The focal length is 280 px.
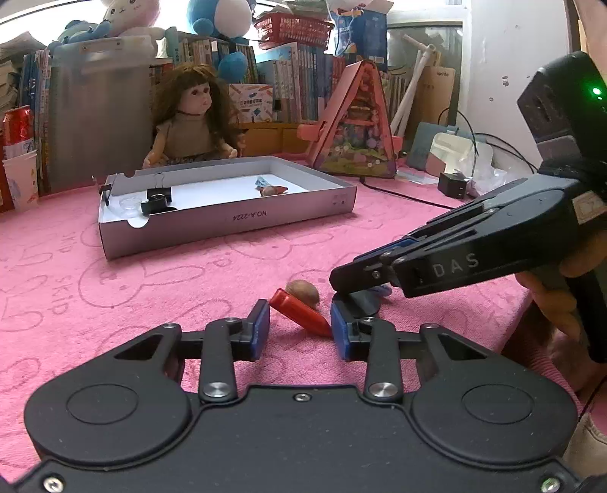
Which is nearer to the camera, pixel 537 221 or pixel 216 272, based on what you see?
pixel 537 221

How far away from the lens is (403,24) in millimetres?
747

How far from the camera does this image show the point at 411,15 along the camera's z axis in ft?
2.331

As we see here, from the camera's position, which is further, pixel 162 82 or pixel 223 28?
pixel 223 28

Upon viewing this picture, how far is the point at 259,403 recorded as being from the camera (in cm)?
5.6

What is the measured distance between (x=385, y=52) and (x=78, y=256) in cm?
95.6

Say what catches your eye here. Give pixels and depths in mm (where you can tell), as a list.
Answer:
- red peg [301, 313]: 159 mm
- brown nut [301, 290]
- pink cloth [113, 288]: 181 mm

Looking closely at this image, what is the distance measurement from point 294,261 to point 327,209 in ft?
0.391

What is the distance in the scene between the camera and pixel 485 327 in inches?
6.91

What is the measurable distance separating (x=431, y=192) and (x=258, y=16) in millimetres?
679

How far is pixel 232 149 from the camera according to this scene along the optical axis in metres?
0.491

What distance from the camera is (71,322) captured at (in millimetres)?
140

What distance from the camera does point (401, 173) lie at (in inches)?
25.74

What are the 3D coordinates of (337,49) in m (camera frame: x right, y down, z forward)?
(0.113, -0.606, 0.754)

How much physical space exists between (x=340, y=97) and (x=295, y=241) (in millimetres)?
392

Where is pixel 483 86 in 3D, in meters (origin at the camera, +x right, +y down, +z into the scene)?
(0.515, -0.432, 0.596)

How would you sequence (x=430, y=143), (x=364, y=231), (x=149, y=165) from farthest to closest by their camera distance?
(x=430, y=143)
(x=149, y=165)
(x=364, y=231)

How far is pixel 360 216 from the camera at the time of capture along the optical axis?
36.2 centimetres
